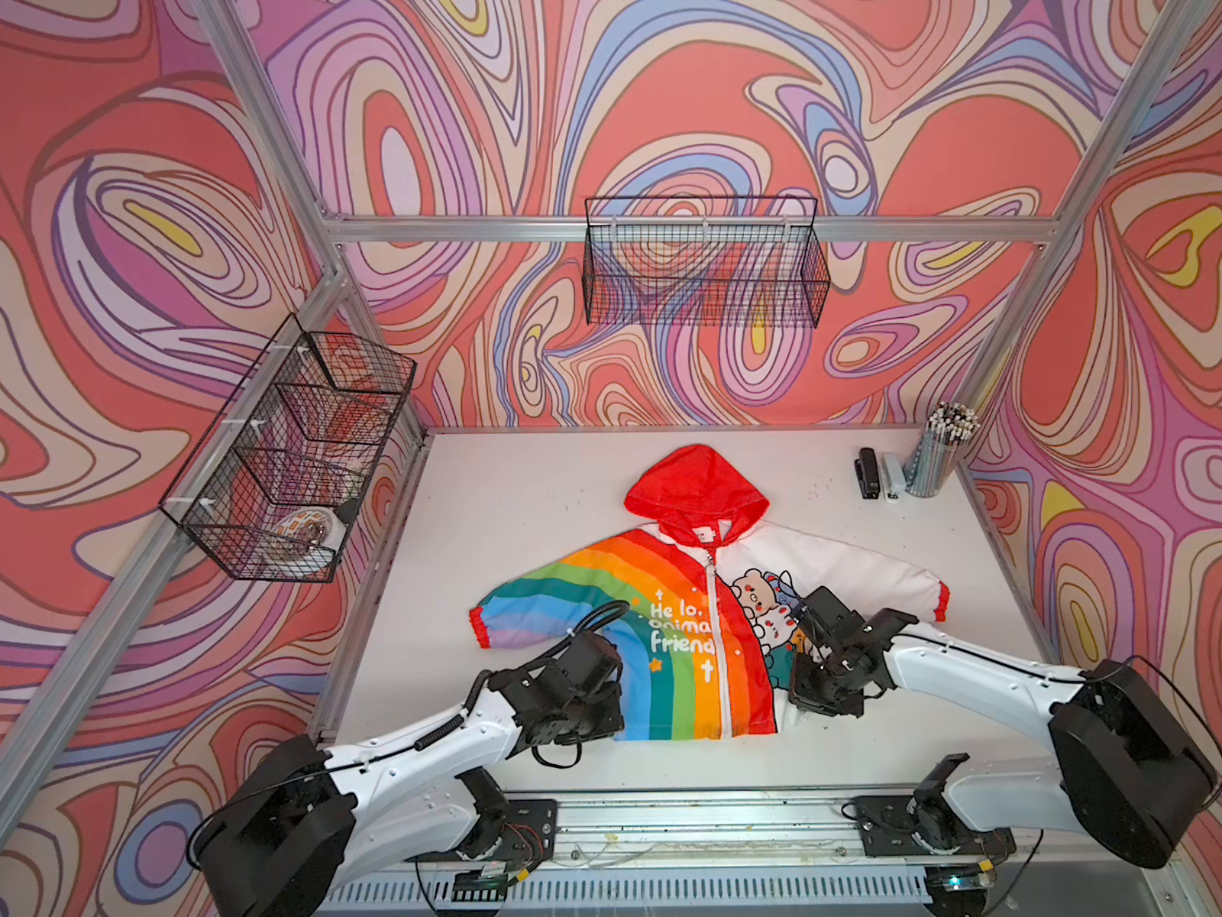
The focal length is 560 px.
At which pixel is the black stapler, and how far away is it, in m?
(866, 466), 1.114 m
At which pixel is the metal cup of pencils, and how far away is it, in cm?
(928, 461), 104.7 cm
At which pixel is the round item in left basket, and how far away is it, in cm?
(309, 535), 72.0 cm
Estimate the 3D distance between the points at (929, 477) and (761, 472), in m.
0.315
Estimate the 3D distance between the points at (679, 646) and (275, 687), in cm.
59.7
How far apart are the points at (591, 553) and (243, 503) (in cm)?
50.8
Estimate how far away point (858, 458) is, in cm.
114.4
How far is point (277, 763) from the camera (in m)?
0.440
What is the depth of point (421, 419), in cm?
123.4
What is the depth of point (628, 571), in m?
0.992
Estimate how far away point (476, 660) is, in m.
0.913
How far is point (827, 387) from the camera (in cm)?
118.5
